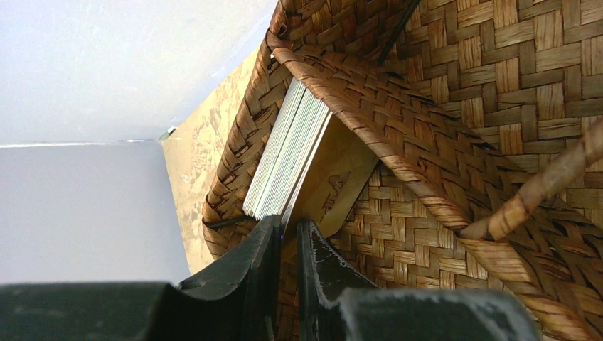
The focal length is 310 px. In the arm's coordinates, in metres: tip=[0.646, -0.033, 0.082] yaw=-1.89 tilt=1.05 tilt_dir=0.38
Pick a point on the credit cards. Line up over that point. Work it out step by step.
Credit cards: at (281, 160)
Where the gripper would land: (357, 206)
Error right in the image ≈ 0.000 m
Error up in the image ≈ 0.031 m
Image right, in the arm's axes = (cos(yaw), sin(yaw)) = (cos(-1.89), sin(-1.89)) = (-0.314, -0.949)
Image up, in the arm's axes = (-sin(yaw), cos(yaw)) = (0.949, -0.314)
Move = error right × image right + error up × image up = 0.000 × (-0.314, -0.949) + 0.031 × (0.949, -0.314) = (0.029, -0.010) m
Goal = tip + move = (0.646, -0.033) + (0.029, -0.010) = (0.675, -0.043) m
Length of the move = √(0.029² + (-0.010)²) = 0.031 m
Lined up already (within 0.02 m)? 0.031 ≥ 0.02, so no
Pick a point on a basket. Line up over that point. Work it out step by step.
Basket: at (498, 85)
Where the gripper would land: (357, 206)
Error right in the image ≈ 0.071 m
Error up in the image ≈ 0.063 m
Image right, in the arm's axes = (cos(yaw), sin(yaw)) = (cos(-1.89), sin(-1.89)) = (-0.314, -0.949)
Image up, in the arm's axes = (-sin(yaw), cos(yaw)) = (0.949, -0.314)
Move = error right × image right + error up × image up = 0.071 × (-0.314, -0.949) + 0.063 × (0.949, -0.314) = (0.037, -0.087) m
Goal = tip + move = (0.646, -0.033) + (0.037, -0.087) = (0.683, -0.120) m
Length of the move = √(0.037² + (-0.087)²) = 0.095 m
Lined up already (within 0.02 m)? 0.095 ≥ 0.02, so no
